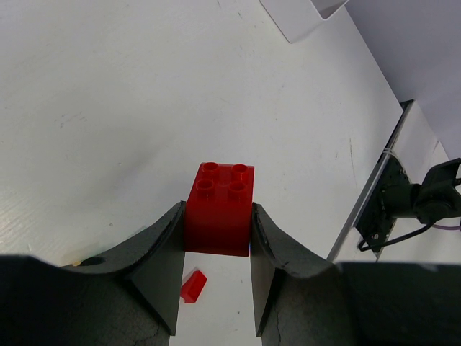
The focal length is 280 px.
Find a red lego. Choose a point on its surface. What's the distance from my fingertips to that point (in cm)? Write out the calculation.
Where the fingertips would meet: pixel (218, 208), depth: about 14.9 cm
Red lego: pixel (218, 207), depth: about 13.2 cm
Forward = object depth - fingertip depth = 13.2 - 14.9 = -1.7 cm
Right of the fingertips: about 0.1 cm
Down from the fingertips: about -0.3 cm
Total distance = sqrt(forward^2 + right^2 + down^2) = sqrt((-1.7)^2 + 0.1^2 + (-0.3)^2) = 1.7 cm
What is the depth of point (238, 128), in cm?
39.0
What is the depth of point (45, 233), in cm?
25.9
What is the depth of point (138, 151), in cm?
31.4
